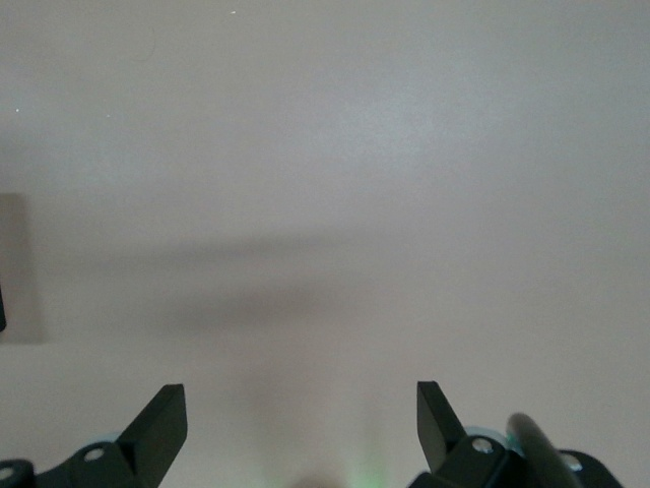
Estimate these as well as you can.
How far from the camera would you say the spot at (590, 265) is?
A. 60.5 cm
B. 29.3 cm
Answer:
A
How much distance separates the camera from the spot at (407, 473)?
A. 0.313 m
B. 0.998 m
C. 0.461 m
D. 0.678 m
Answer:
D
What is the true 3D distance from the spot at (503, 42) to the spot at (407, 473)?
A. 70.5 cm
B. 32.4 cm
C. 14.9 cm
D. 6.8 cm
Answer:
A
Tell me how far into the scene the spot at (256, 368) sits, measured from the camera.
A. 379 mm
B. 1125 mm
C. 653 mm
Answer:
C
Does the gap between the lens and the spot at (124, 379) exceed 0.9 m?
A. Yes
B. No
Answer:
B
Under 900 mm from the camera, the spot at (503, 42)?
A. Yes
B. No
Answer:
A
